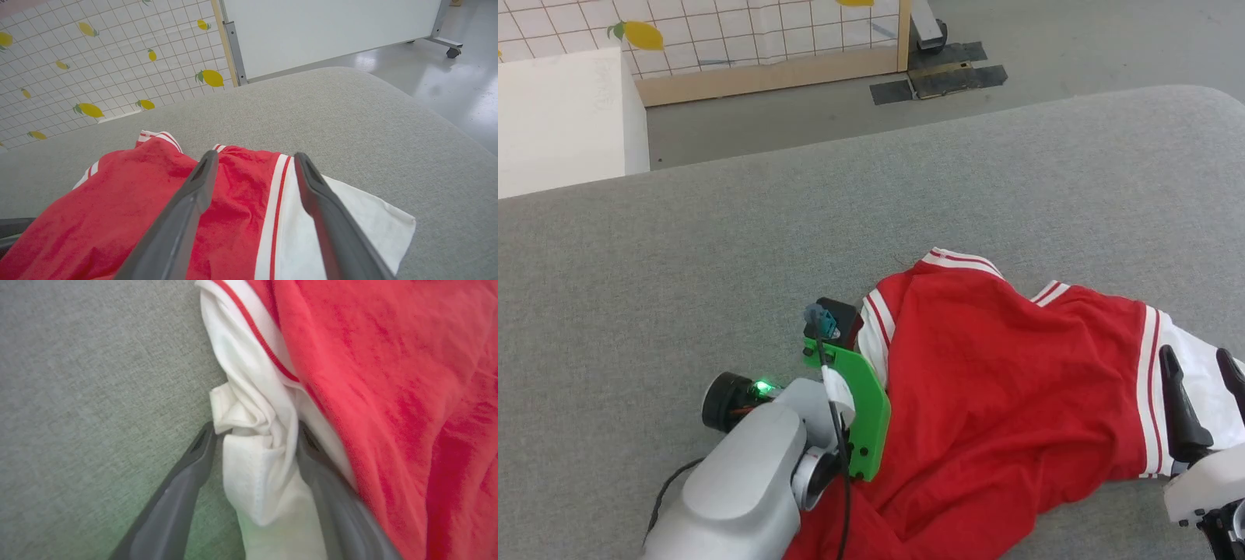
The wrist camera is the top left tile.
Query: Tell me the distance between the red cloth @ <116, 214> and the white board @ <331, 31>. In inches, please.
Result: 45.1 in
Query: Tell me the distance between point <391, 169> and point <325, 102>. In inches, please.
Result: 5.6 in
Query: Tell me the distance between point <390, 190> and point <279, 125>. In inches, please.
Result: 5.8 in
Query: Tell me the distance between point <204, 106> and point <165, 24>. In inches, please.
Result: 22.0 in
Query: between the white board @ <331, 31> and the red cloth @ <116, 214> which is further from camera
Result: the white board
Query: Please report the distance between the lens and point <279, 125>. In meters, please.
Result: 0.274 m
